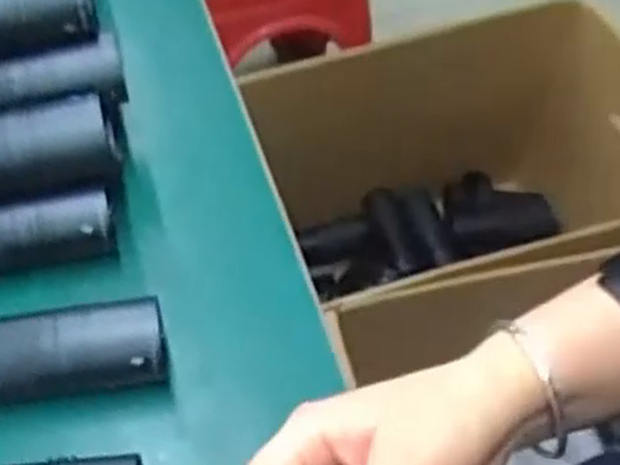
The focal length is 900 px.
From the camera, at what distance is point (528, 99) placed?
1309 mm

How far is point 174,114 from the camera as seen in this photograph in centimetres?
73.0

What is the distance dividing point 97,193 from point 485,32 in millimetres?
772

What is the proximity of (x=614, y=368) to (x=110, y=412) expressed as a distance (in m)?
0.33

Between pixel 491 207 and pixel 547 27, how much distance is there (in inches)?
13.32

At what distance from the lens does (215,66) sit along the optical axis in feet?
2.50

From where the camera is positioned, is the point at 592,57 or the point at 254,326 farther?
the point at 592,57

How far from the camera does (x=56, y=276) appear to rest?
0.62 m

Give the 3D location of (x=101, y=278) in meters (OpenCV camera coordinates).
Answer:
(-0.146, 0.032, 0.621)

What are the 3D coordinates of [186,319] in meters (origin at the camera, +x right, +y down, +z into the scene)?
(-0.085, 0.060, 0.615)

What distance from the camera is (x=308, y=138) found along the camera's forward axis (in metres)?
1.38

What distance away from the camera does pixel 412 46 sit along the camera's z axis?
4.026 ft

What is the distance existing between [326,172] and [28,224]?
2.892 ft

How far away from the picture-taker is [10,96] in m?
0.62

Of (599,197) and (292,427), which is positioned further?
(599,197)

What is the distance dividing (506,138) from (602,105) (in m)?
0.14

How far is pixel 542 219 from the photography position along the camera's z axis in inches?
58.98

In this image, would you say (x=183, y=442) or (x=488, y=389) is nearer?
(x=488, y=389)

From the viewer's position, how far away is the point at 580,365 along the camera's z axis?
1.223 ft

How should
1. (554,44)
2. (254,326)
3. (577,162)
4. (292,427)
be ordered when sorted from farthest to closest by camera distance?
1. (577,162)
2. (554,44)
3. (254,326)
4. (292,427)

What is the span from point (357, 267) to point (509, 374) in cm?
112.1

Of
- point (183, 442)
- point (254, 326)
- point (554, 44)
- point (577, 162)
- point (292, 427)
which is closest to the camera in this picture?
point (292, 427)

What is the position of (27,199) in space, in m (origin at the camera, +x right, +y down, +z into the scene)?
(-0.194, -0.023, 0.605)
